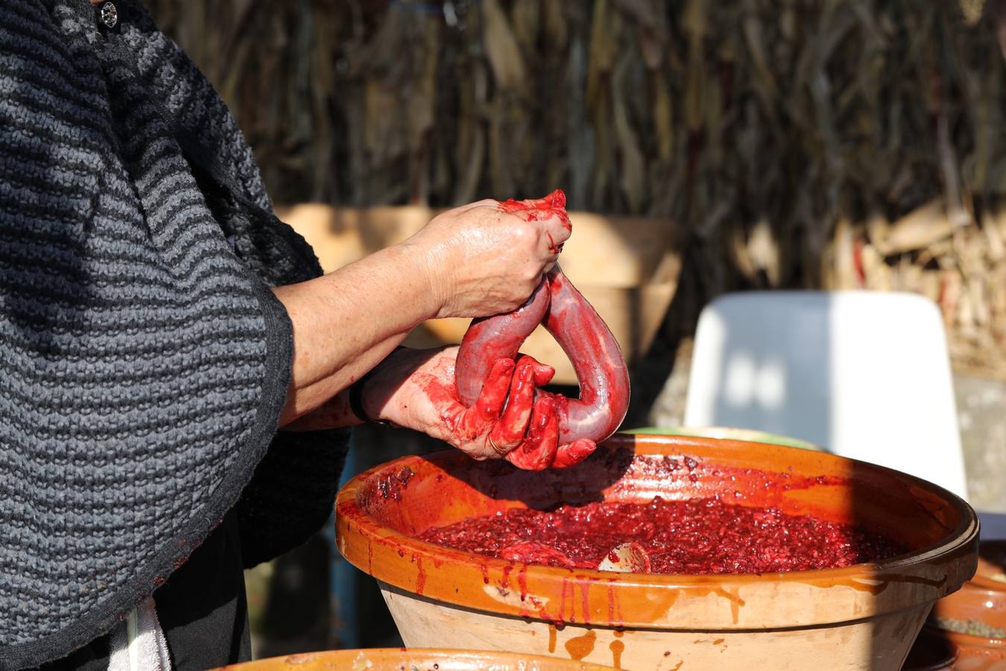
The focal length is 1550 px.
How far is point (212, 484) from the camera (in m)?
1.264
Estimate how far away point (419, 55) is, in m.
3.035
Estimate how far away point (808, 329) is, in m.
2.472
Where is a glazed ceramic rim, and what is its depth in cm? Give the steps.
Location: (643, 584)
Edges: (341, 544), (975, 559)
Apparent size = √((975 − 341)² + (559 − 544)²) = 634 px
Actual size ≈ 49.0 cm
Depth = focal length × actual size / apparent size = 1550 × 49.0 / 634 = 119.8 cm
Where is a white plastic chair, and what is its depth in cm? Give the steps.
Location: (833, 376)
Edges: (696, 338), (956, 411)
Apparent size = √((956 − 696)² + (411 − 338)²) = 270 px
Actual size ≈ 42.4 cm
Depth = focal length × actual size / apparent size = 1550 × 42.4 / 270 = 243.4 cm
